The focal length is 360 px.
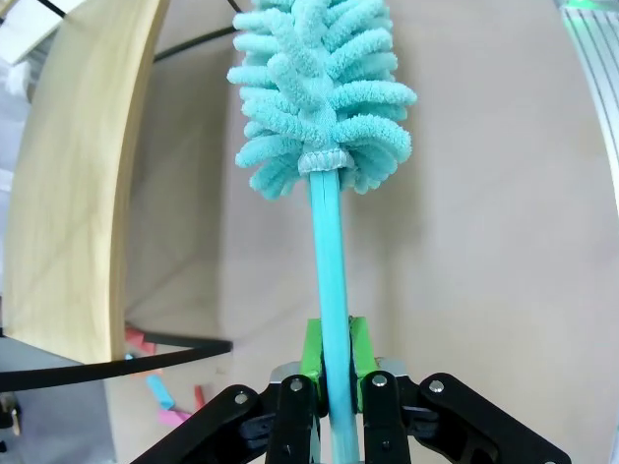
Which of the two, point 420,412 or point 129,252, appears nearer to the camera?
point 420,412

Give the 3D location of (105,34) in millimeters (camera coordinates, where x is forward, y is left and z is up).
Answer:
(273, 201, 194)

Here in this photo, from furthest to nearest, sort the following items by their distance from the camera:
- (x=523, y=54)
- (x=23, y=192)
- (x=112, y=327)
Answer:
(x=523, y=54) → (x=23, y=192) → (x=112, y=327)

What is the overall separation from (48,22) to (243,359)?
104.3cm

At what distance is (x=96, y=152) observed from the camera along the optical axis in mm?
236

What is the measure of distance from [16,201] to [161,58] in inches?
11.94

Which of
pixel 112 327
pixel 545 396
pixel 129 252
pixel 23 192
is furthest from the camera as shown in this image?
pixel 129 252

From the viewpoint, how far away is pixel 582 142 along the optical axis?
0.27m

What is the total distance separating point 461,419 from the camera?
0.271 feet

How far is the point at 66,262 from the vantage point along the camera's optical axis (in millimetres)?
230

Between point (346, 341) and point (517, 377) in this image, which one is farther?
point (517, 377)

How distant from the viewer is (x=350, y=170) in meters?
0.12

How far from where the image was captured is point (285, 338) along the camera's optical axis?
1.092 ft

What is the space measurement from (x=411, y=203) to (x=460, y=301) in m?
0.10

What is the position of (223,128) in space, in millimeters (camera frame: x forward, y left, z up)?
(399, 100, 121)

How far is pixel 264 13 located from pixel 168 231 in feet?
1.10

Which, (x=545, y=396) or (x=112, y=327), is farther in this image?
(x=545, y=396)

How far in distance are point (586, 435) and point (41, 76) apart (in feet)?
2.30

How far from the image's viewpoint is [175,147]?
0.42 metres

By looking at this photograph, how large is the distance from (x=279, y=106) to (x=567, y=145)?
12.18 inches

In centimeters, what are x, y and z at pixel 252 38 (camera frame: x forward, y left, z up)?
(11.4, 2.1, 6.9)

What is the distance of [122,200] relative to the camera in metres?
0.23

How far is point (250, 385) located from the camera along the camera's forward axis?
337mm
